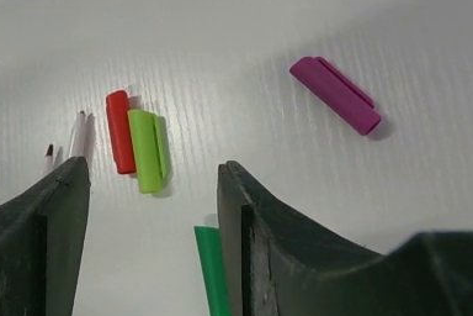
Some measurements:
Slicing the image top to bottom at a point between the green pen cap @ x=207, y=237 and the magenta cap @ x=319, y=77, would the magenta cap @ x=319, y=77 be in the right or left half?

Right.

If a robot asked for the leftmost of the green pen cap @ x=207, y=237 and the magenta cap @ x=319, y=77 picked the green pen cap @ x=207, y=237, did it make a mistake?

No.

